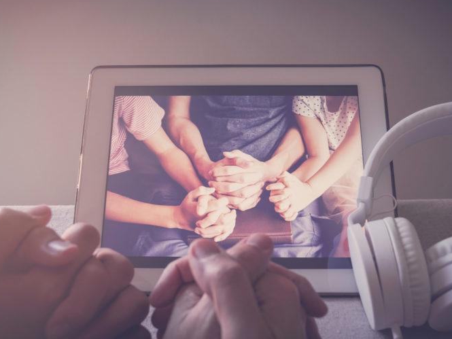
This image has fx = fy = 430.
The tablet length (m)? -> Looks like 0.260 m.
how long is the thing, the headphone ear cup at (387, 272)
I need it in m. -> Roughly 0.062 m.
Guess how far the tablet is from the lens. I need it in m. -> It's roughly 0.358 m from the lens.
